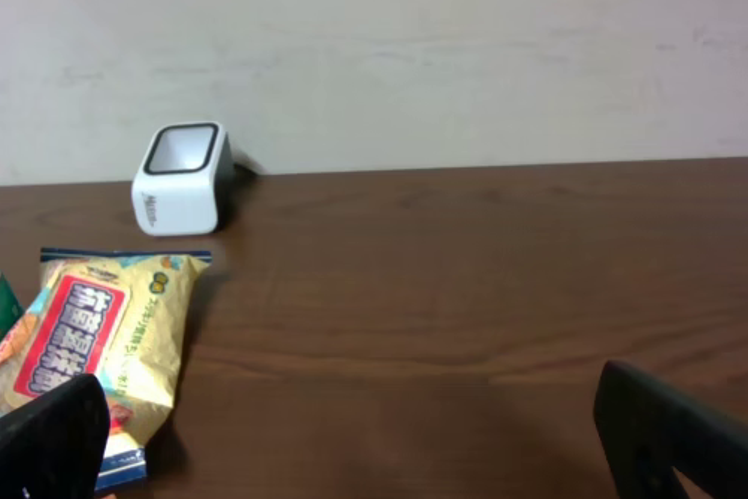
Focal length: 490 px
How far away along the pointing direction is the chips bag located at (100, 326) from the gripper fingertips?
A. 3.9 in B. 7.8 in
B. 7.8 in
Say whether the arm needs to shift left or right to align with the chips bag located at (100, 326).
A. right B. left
B. left
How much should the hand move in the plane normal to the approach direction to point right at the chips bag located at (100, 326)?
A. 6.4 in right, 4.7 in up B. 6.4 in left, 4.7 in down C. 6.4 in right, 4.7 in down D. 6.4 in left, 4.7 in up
B. 6.4 in left, 4.7 in down
